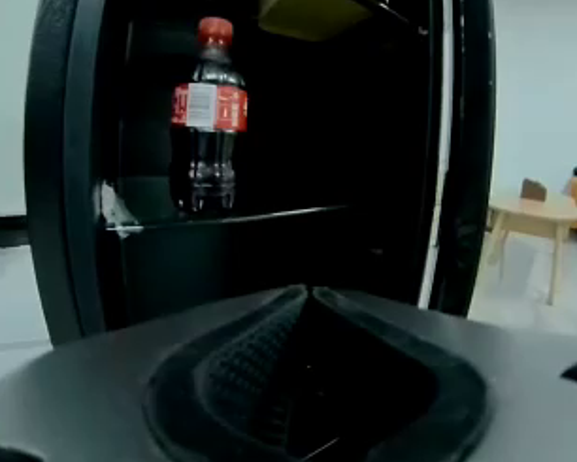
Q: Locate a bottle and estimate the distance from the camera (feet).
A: (206, 115), 0.7 ft
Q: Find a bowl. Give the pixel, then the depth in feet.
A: There isn't a bowl in this view.
